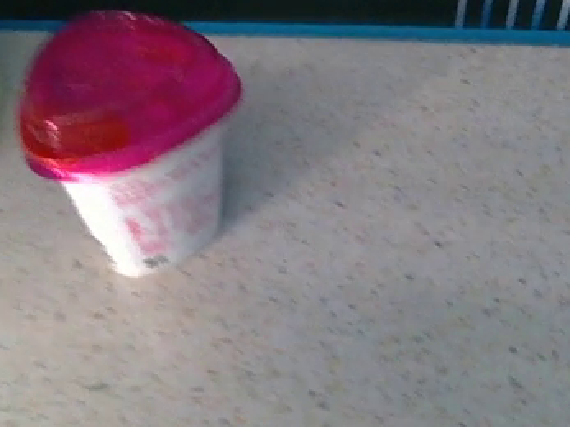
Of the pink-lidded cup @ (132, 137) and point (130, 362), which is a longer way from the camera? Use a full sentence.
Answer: As for the pink-lidded cup @ (132, 137) and point (130, 362), the farther away is point (130, 362).
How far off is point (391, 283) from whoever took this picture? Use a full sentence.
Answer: The z-distance from the camera to point (391, 283) is 12.7 in.
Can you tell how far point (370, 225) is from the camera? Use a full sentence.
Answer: Point (370, 225) sits 13.8 in from the camera.
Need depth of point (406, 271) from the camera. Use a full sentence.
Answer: From where the picture was taken, point (406, 271) is about 12.9 in away.
